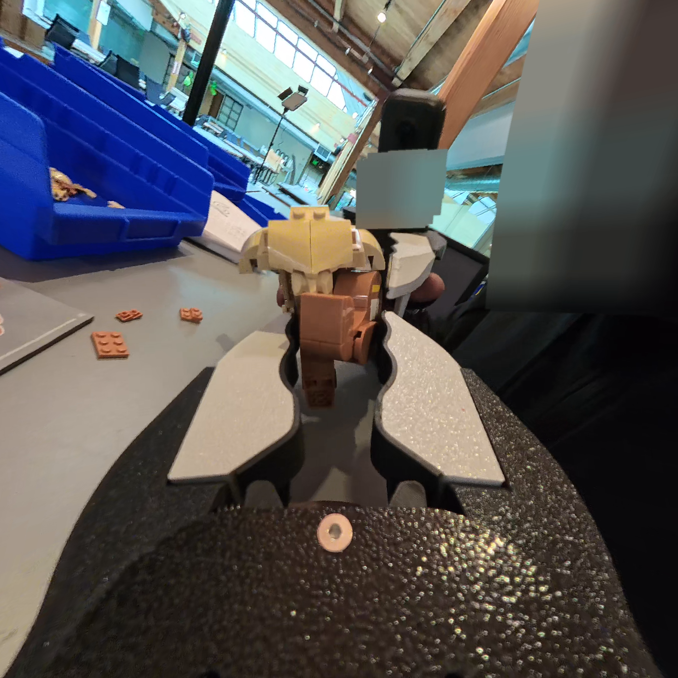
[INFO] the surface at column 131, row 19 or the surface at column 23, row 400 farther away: the surface at column 131, row 19
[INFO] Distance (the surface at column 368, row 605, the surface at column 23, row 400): 19.0 cm
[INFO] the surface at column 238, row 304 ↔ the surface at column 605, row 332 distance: 35.5 cm
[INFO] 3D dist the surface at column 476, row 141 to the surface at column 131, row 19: 570.1 cm
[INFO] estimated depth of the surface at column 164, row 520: 5.4 cm
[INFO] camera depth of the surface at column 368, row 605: 4.1 cm
